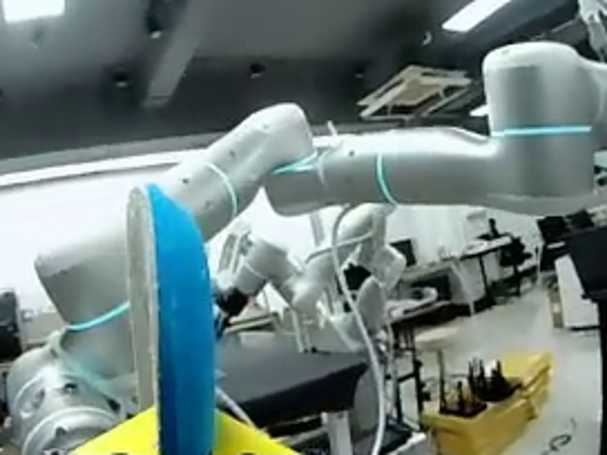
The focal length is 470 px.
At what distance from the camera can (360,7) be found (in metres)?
4.268

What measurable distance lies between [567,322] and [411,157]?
155.20 inches

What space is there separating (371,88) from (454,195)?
17.770 ft

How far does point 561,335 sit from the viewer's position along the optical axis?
3577 mm

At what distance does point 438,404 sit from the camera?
233.9 centimetres

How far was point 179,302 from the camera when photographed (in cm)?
8.5

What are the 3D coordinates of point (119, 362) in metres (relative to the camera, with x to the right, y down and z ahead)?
(-0.158, 0.120, 0.380)

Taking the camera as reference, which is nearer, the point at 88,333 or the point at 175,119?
the point at 88,333

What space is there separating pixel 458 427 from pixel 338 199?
1.753 m

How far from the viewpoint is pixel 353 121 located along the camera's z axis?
18.308ft

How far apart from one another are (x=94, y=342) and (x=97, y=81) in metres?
4.528

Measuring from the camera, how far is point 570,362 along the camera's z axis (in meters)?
2.889

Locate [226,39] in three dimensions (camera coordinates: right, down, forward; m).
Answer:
(-0.680, -1.843, 4.307)

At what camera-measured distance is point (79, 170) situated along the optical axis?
4.403 metres

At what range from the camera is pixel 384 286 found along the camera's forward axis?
5.815 feet

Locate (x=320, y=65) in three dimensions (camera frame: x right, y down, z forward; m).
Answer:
(0.259, -1.904, 5.393)

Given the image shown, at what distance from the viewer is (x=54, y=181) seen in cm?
439.4

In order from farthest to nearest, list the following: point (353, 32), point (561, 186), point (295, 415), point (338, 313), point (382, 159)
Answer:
point (353, 32) → point (338, 313) → point (295, 415) → point (382, 159) → point (561, 186)

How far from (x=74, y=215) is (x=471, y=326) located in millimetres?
4432

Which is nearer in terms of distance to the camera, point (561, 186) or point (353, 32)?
point (561, 186)

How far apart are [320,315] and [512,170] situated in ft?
5.409

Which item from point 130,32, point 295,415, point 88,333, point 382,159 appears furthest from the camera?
point 130,32

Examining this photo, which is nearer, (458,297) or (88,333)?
(88,333)
